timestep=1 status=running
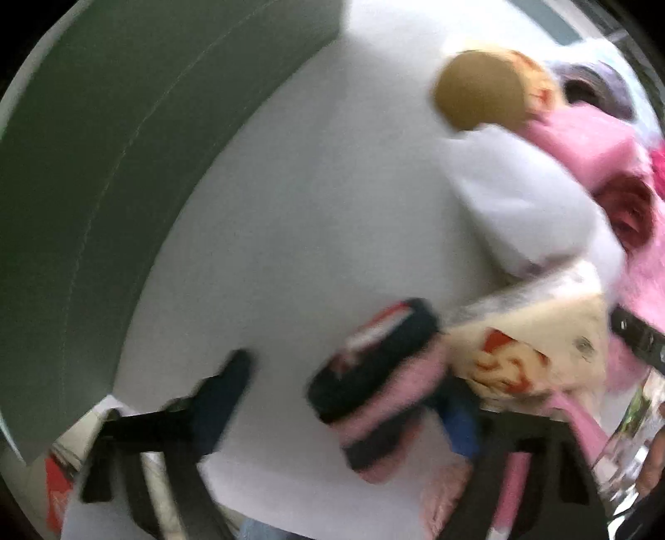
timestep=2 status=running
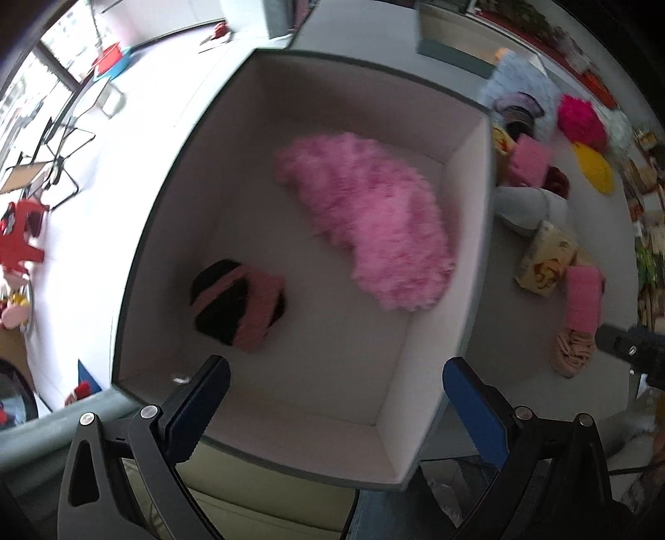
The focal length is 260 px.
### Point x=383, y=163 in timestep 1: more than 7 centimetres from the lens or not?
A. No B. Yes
B. Yes

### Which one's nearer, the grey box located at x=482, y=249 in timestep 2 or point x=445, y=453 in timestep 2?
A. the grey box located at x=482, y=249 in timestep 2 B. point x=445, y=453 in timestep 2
A. the grey box located at x=482, y=249 in timestep 2

